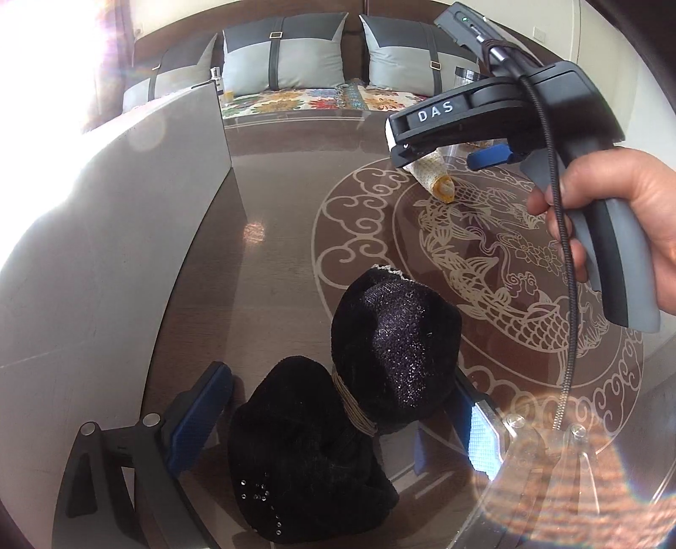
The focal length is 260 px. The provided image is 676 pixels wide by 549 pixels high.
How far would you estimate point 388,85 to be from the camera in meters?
0.82

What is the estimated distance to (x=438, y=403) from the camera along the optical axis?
2.90 inches

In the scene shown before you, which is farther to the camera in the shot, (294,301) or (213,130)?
(213,130)

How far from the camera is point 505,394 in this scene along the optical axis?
0.352ft

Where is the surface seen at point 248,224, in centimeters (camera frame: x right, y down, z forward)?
(-6.2, -5.1, 18.3)

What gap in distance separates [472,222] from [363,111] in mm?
327

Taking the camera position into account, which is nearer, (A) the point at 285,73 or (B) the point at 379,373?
(B) the point at 379,373

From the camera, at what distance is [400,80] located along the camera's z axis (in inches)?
31.11

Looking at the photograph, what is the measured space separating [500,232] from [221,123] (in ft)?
0.91

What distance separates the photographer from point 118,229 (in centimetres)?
9.2

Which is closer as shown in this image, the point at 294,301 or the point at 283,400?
the point at 283,400

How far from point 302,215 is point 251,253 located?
0.165 feet

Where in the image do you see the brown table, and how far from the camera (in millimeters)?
(275,262), 160 millimeters

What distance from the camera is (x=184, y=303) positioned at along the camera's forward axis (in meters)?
0.14

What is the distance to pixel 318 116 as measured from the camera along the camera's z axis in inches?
13.84

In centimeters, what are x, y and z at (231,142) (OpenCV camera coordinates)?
(-13.7, -20.5, 29.5)

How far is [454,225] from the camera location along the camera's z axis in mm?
183

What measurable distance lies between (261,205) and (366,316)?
6.01 inches

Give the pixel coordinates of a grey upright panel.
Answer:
(106,254)
